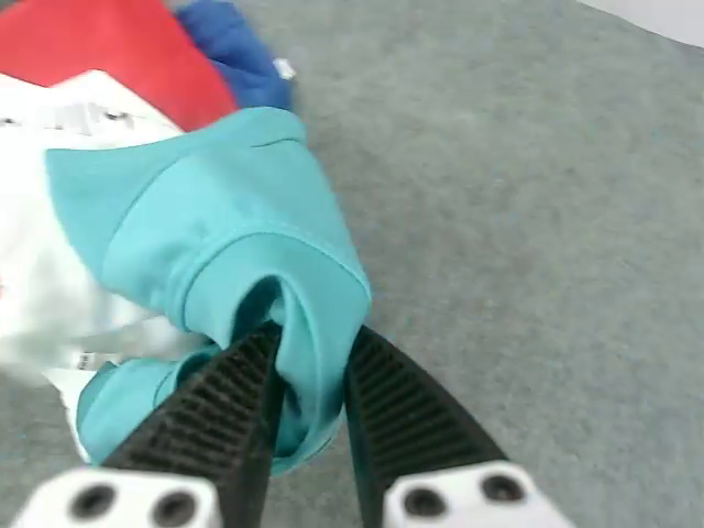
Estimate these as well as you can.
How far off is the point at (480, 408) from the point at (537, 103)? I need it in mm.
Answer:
Close to 258 millimetres.
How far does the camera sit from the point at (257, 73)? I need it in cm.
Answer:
Somewhere near 34.4 centimetres.
